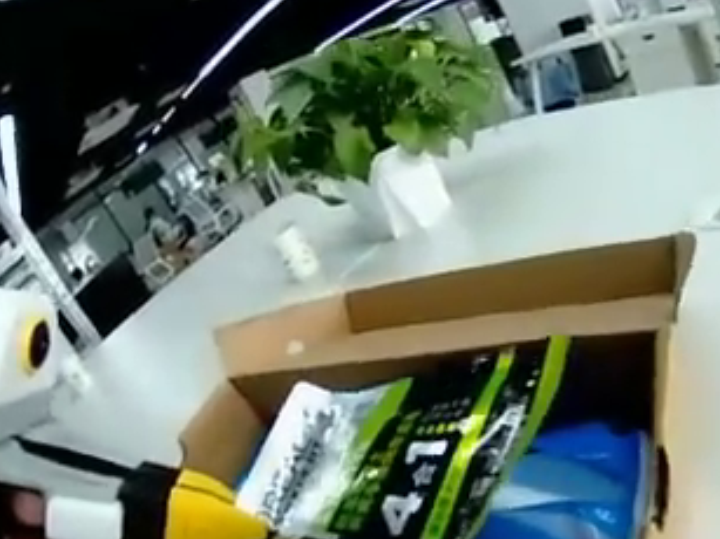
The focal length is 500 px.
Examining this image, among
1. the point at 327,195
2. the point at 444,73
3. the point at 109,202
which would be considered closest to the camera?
the point at 444,73

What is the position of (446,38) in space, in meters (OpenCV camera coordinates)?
(0.112, -0.331, 0.639)

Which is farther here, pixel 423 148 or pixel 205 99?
pixel 205 99

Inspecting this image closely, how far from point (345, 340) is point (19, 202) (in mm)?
6367

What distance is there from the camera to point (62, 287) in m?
1.842

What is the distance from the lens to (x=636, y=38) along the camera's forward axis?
8.035 feet

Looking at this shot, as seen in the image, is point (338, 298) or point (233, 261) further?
point (233, 261)

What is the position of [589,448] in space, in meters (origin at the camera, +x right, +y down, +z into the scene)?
(0.093, 0.072, 0.175)

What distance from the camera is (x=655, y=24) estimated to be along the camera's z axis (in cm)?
231.9

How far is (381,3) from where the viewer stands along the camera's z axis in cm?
556.0

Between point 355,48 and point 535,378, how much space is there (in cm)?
57.9

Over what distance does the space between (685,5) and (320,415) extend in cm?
547.9

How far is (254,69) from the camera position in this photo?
600.1 centimetres

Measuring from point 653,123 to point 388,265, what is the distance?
49.3 centimetres

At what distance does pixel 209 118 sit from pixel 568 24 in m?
4.486

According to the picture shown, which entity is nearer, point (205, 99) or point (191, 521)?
point (191, 521)

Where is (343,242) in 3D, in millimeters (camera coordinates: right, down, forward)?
(-29, -47, 869)

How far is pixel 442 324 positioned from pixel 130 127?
6.475 meters

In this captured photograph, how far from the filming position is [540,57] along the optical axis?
3.508m

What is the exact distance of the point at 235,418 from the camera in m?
0.339

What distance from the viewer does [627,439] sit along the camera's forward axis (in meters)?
0.172

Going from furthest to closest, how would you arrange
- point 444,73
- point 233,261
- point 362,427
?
point 233,261 → point 444,73 → point 362,427

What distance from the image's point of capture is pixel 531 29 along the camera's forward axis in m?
4.754
